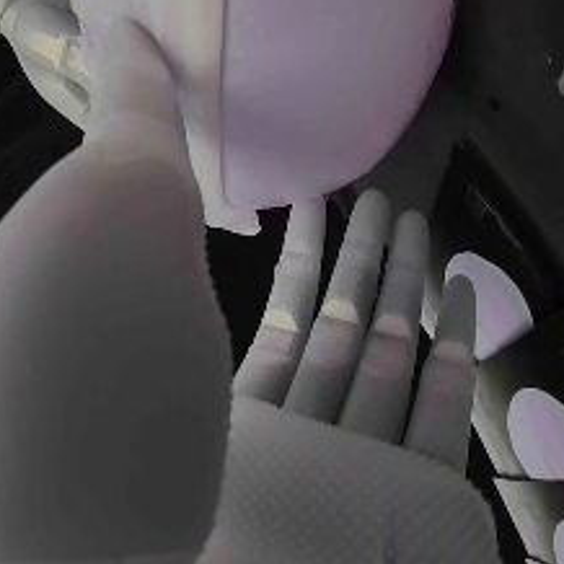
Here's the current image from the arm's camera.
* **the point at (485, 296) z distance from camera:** 0.206m.
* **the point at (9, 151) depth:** 0.857m.
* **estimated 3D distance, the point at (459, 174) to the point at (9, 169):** 1.165m.
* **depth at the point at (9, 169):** 0.837m.
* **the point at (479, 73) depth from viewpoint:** 0.141m.
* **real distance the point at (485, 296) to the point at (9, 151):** 1.234m.
